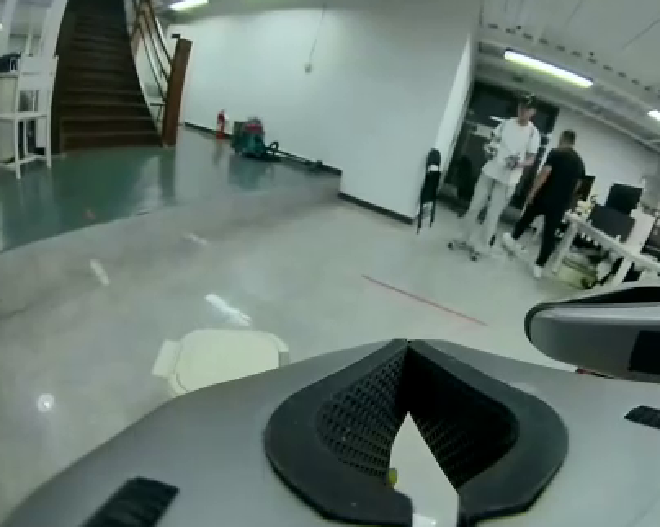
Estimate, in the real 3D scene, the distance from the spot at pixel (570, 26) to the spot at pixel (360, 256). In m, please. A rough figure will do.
3.37 m
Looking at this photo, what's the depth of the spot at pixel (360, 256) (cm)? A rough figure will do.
190 cm
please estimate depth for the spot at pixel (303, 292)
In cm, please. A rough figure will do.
145 cm
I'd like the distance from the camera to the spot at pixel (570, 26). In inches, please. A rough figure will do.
40 in
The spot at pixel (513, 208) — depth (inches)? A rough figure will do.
147 in
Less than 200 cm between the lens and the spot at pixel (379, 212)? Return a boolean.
false
